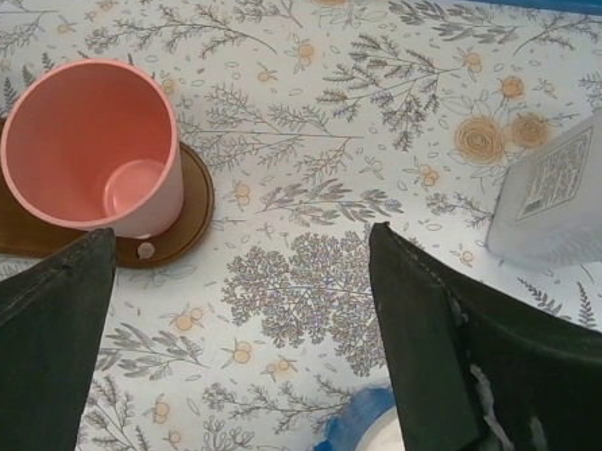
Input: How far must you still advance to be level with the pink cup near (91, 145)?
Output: 15.1 centimetres
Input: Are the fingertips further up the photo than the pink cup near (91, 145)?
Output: no
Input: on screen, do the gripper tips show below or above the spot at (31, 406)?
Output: above
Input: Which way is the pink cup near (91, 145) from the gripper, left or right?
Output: left
